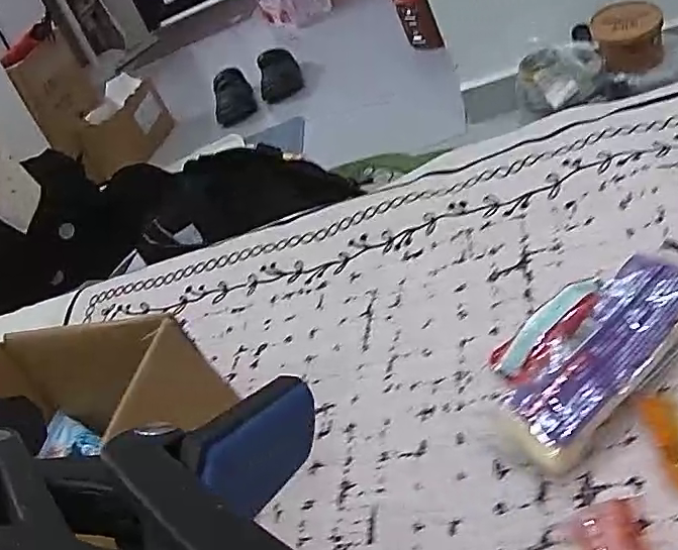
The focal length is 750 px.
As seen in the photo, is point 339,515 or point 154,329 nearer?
point 339,515

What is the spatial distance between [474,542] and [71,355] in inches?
9.87

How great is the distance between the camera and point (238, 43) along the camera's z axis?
2555 mm

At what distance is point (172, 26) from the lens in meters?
3.19

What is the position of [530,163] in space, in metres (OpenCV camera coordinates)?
(0.122, -0.071, 0.468)

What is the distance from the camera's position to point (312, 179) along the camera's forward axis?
131.2 centimetres

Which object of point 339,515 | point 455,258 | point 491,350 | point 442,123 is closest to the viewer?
point 339,515

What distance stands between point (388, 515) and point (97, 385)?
19.3 cm

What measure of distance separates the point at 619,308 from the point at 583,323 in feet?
0.06

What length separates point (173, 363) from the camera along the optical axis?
364 millimetres

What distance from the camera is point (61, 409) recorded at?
1.508 ft

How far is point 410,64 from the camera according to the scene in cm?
180.5

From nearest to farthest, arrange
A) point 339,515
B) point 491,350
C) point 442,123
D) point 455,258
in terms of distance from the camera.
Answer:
point 339,515 < point 491,350 < point 455,258 < point 442,123

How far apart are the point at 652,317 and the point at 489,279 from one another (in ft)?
0.39

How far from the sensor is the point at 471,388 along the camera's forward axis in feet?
1.21

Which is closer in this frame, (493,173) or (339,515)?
(339,515)

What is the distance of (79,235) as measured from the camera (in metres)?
1.56

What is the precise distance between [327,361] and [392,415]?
0.233 ft

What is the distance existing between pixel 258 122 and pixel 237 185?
2.354ft

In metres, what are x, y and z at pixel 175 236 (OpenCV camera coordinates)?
(-0.264, -0.056, 1.189)

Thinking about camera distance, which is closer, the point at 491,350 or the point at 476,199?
the point at 491,350

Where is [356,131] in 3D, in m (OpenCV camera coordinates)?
(0.034, -0.318, 1.674)

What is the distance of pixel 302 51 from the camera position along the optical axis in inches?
86.67
